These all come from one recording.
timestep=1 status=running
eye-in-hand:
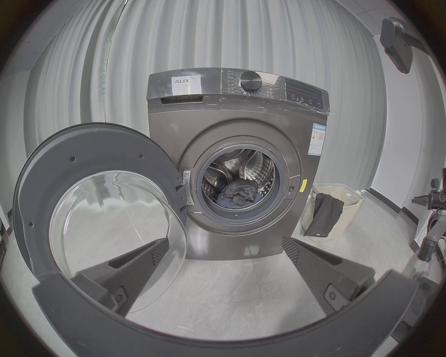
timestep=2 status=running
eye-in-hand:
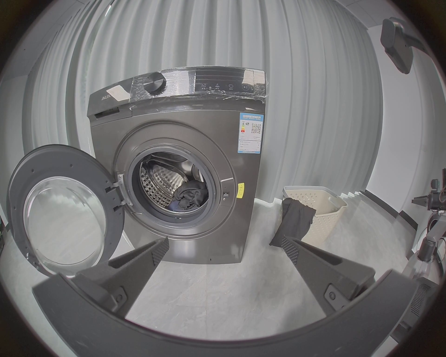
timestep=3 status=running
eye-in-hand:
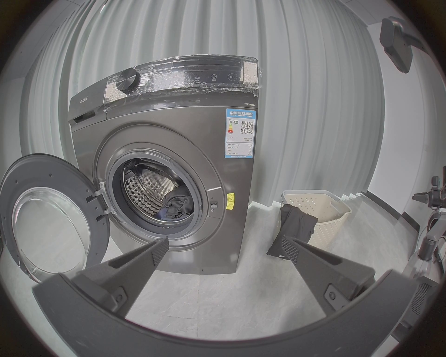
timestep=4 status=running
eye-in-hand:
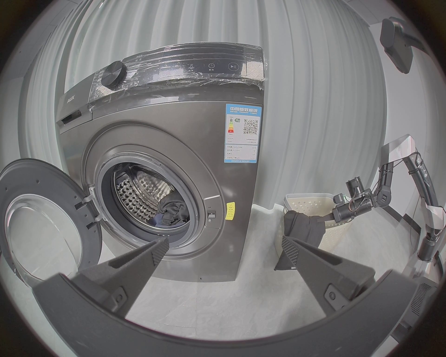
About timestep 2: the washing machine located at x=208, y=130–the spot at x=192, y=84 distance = 0.129 m
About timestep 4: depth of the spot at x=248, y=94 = 0.189 m
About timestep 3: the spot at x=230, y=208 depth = 0.341 m
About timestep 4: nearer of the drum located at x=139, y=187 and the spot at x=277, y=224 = the drum located at x=139, y=187
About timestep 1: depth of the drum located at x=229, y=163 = 0.677 m
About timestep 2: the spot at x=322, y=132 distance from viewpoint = 0.912 m
